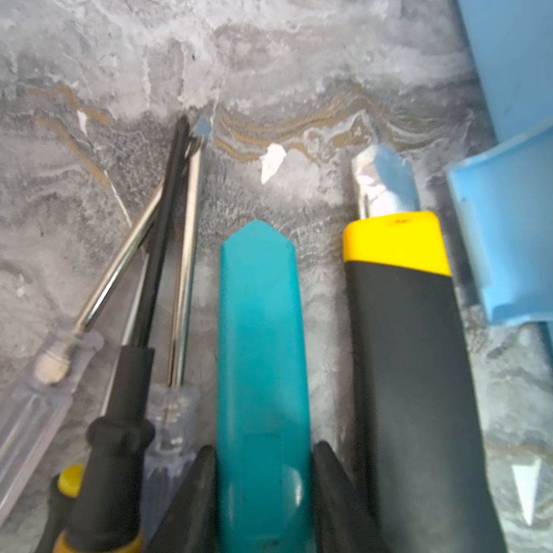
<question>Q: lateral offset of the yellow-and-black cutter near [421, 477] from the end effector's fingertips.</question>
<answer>4.4 cm to the right</answer>
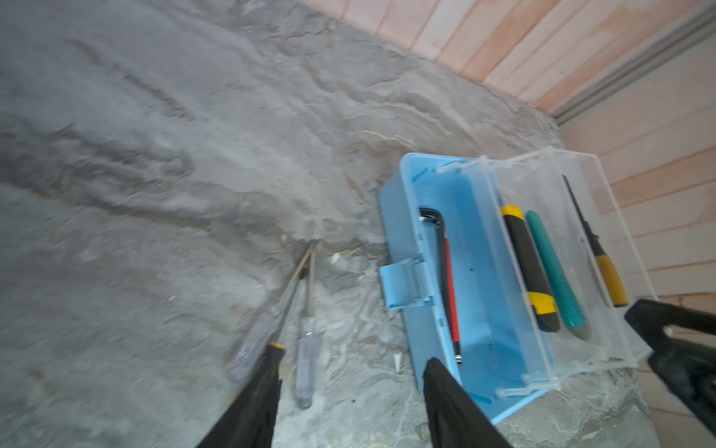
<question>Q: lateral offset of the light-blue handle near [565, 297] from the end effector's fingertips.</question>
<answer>26.6 cm to the right</answer>
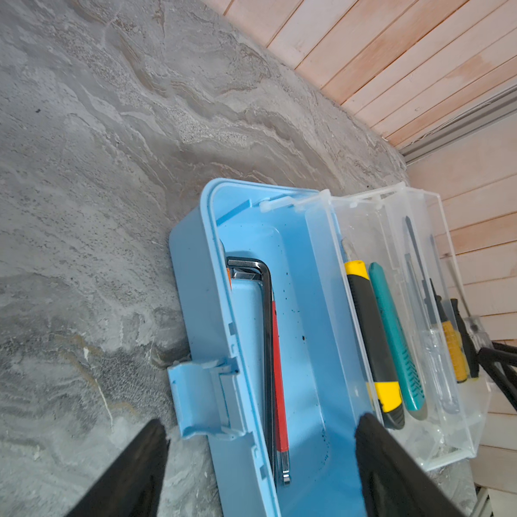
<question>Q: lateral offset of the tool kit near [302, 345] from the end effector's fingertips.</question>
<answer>4.8 cm to the right</answer>
